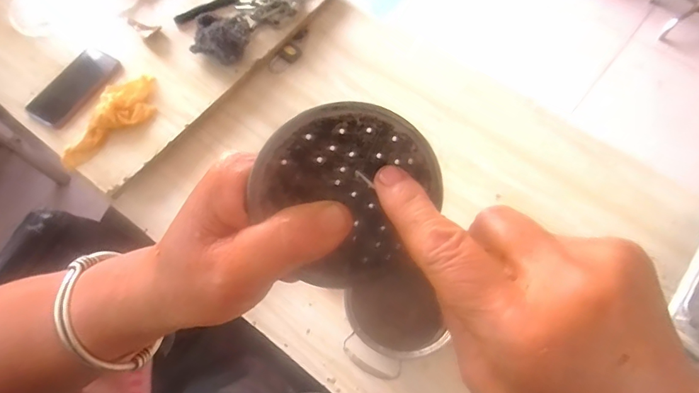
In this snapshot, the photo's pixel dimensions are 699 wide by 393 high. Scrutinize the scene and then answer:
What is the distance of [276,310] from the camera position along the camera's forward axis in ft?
2.157

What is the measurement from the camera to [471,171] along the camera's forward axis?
0.813 m

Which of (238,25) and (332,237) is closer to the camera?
(332,237)

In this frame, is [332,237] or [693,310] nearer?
[332,237]

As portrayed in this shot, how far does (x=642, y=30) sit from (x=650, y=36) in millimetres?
46

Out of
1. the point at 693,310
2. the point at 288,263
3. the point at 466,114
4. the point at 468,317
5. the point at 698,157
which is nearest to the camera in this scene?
the point at 468,317

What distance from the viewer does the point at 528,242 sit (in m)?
0.159

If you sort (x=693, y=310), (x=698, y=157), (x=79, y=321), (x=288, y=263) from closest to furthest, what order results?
1. (x=288, y=263)
2. (x=79, y=321)
3. (x=693, y=310)
4. (x=698, y=157)

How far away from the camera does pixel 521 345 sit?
0.432ft

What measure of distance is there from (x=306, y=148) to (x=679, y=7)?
7.776 feet

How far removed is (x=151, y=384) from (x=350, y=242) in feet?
3.018

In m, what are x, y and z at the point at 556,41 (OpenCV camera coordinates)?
(0.928, -0.694, 1.976)

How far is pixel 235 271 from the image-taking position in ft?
0.569

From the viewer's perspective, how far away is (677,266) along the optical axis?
0.678m

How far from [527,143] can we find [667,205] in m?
0.250

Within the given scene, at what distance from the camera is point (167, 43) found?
863 millimetres

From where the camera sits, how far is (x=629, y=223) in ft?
2.294

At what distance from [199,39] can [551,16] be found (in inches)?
70.78

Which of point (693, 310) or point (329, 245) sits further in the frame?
point (693, 310)

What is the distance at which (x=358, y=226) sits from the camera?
19.1cm

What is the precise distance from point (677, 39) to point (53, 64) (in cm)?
227.0

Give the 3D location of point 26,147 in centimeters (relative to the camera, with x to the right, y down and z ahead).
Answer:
(-106.6, -16.1, 145.7)

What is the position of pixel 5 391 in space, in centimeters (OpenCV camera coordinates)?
(-18.9, 10.7, 24.3)
